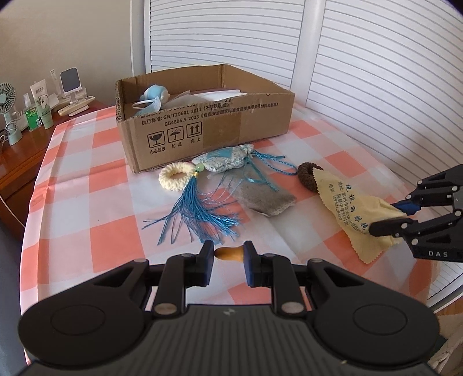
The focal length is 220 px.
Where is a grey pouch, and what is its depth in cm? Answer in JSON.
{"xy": [261, 197], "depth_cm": 22.0}
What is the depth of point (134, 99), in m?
0.395
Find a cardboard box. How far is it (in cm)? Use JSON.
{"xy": [163, 137], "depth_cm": 23.9}
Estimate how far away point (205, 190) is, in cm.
24.4
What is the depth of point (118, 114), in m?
0.211
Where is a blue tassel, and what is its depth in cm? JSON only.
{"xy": [196, 209], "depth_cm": 22.1}
